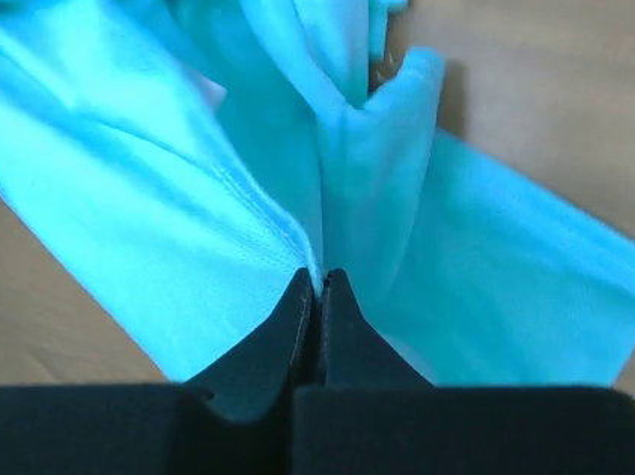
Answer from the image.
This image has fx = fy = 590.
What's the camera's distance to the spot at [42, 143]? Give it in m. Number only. 0.230
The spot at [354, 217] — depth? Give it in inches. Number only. 8.0
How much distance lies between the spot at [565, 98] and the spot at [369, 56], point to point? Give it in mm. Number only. 75
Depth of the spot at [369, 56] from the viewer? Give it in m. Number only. 0.228
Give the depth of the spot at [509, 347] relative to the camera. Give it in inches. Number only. 8.6
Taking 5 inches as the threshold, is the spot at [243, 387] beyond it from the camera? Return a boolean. false
